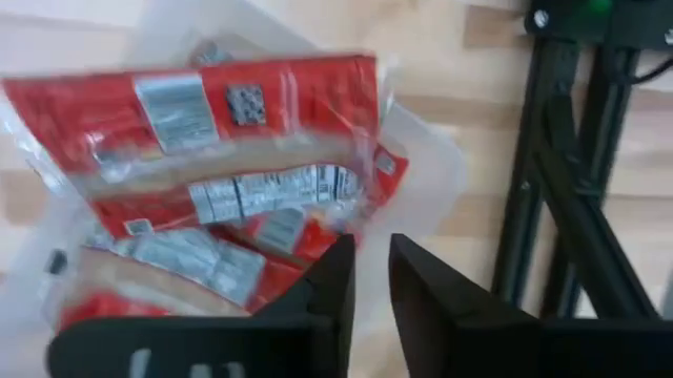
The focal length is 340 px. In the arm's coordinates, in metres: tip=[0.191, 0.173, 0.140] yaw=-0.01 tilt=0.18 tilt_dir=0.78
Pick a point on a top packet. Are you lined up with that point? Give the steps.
Top packet: at (211, 138)
Where the gripper would land: (327, 170)
Offset right in the picture ~ -0.061 m
Offset up in the picture ~ 0.030 m
Picture right, in the arm's axes = (cos(yaw), sin(yaw)) = (cos(-0.01), sin(-0.01)) = (1.000, -0.010)
Picture up, in the arm's axes = (-sin(yaw), cos(yaw)) = (0.010, 1.000)
Move = offset right * picture right + offset up * picture up = -0.061 * (1.000, -0.010) + 0.030 * (0.010, 1.000) = (-0.061, 0.031) m
New position = tip + move = (0.191, 0.173) + (-0.061, 0.031) = (0.130, 0.204) m
Length of the move = sqrt((-0.061)**2 + 0.031**2) = 0.068 m
Lined up (within 0.02 m)? 0.068 >= 0.02, so no
